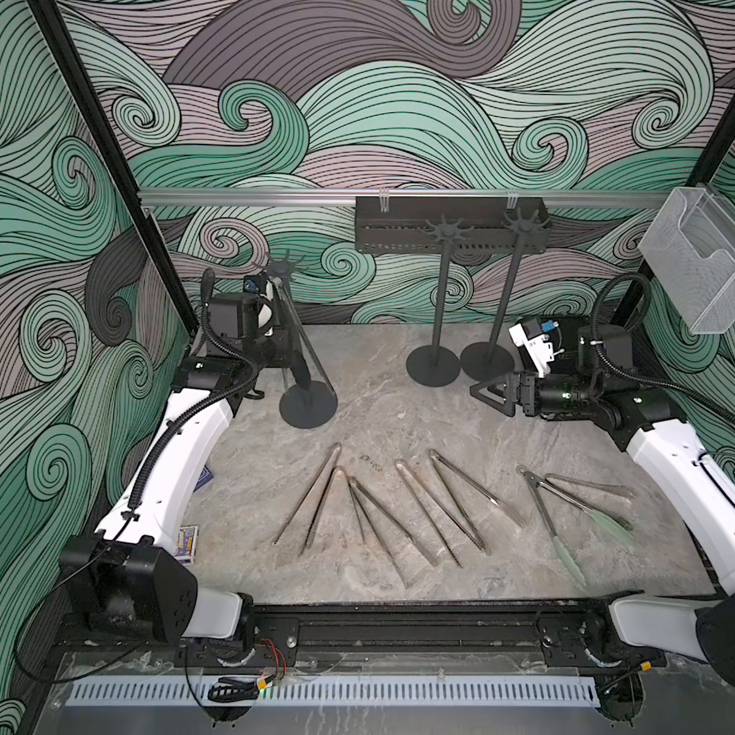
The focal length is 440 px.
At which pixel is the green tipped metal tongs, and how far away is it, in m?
(610, 527), 0.864 m
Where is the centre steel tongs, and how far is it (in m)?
(373, 516), 0.896 m
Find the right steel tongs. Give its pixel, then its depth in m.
(403, 481), 0.942 m
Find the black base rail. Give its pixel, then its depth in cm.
(539, 636), 75.1 cm
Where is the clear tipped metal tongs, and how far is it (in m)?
(582, 484), 0.939 m
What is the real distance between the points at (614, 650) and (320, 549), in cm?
51.1
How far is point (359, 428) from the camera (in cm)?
103.1
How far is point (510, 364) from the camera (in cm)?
114.8
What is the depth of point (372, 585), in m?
0.815
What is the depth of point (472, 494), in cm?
92.4
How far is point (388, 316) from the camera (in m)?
1.256
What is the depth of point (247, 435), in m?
1.016
